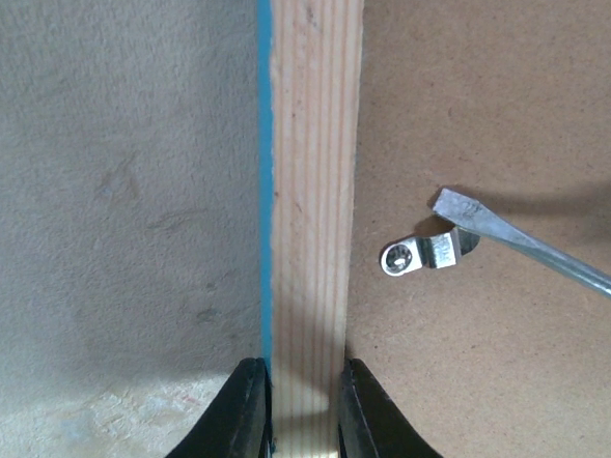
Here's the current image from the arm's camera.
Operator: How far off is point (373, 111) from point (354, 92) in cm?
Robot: Roughly 1.3cm in a straight line.
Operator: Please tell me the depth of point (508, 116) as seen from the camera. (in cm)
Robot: 8.4cm, roughly.
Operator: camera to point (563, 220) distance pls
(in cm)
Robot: Close to 9.3cm.
